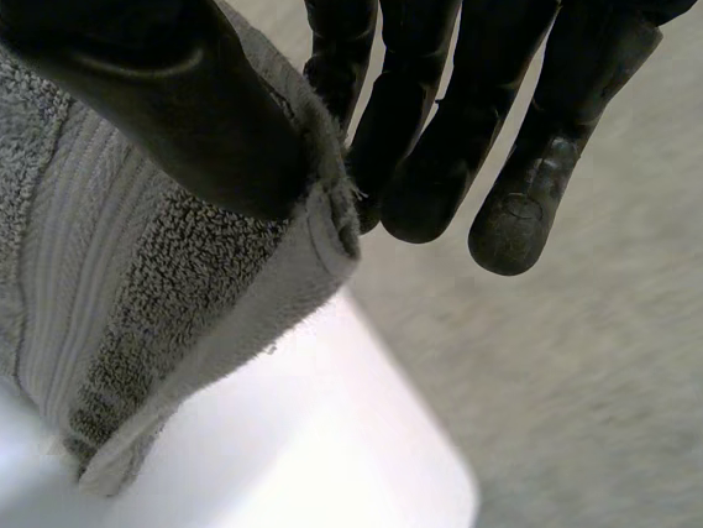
**Question:** Which one is closer up, the spot at (594, 360) or the spot at (172, 482)? Answer in a sentence.
**Answer:** That would be the spot at (172, 482).

**Question:** What is the depth value of the spot at (539, 434)? Answer in a sentence.
**Answer:** It's about 0.667 meters away.

**Question:** What's the depth of the spot at (648, 129) in this frame? Answer in a sentence.
**Answer:** I'd say 0.568 meters.

**Question:** How far away does the spot at (167, 460) sit from the point where this was shot? Tell me briefly.
**Answer:** Looks like 0.378 meters.

**Question:** So is the spot at (698, 55) further from the camera than 1 meter, would you say?
**Answer:** No.

